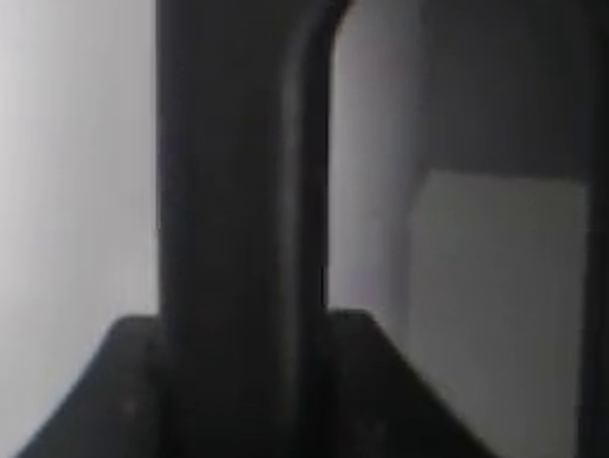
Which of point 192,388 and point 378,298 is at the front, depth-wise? point 192,388
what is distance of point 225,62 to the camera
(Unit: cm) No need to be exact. 9 centimetres
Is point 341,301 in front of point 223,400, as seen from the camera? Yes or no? no
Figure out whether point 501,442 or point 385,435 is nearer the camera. point 385,435
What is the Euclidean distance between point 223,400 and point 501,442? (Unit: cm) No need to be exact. 5 centimetres
